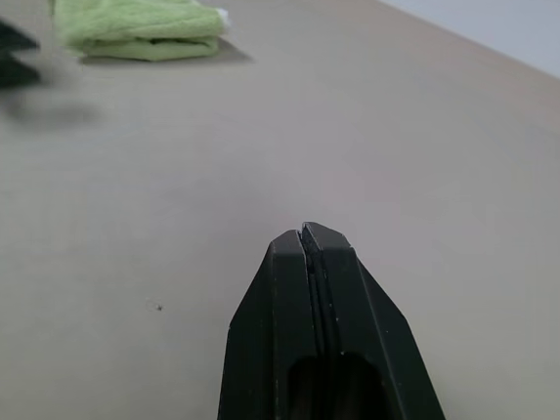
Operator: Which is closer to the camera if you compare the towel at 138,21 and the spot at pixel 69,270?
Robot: spot at pixel 69,270
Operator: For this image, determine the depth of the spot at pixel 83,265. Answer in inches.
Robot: 6.9
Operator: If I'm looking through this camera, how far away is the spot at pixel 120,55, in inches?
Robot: 13.6
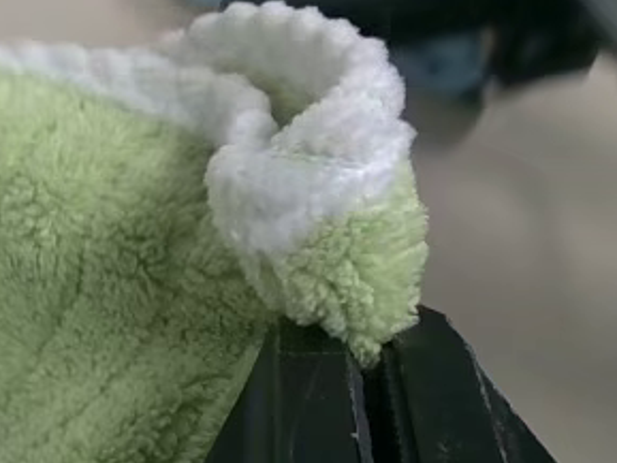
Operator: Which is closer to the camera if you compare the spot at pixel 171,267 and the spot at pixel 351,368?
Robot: spot at pixel 351,368
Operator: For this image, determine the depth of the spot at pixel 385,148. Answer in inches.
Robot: 3.4
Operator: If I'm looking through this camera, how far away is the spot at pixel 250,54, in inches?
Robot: 4.6
